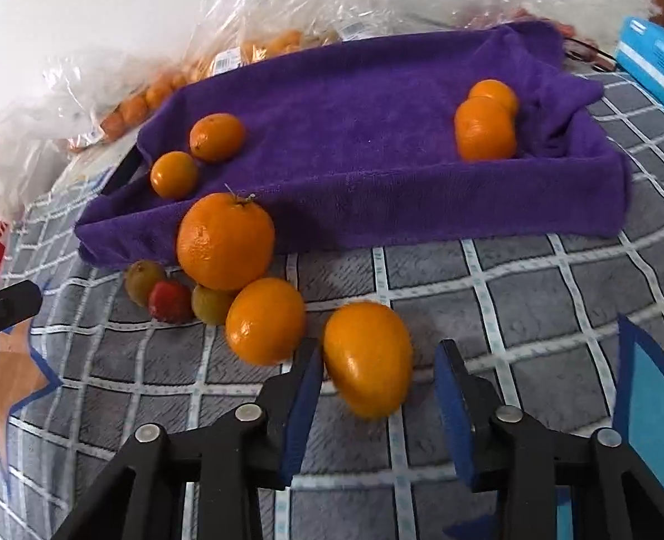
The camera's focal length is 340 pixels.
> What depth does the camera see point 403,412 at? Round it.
approx. 11 centimetres
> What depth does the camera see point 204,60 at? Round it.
approx. 36 centimetres
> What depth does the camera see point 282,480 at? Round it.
approx. 7 centimetres
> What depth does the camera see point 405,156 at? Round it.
approx. 19 centimetres
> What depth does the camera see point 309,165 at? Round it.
approx. 21 centimetres
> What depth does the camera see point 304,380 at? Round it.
approx. 10 centimetres
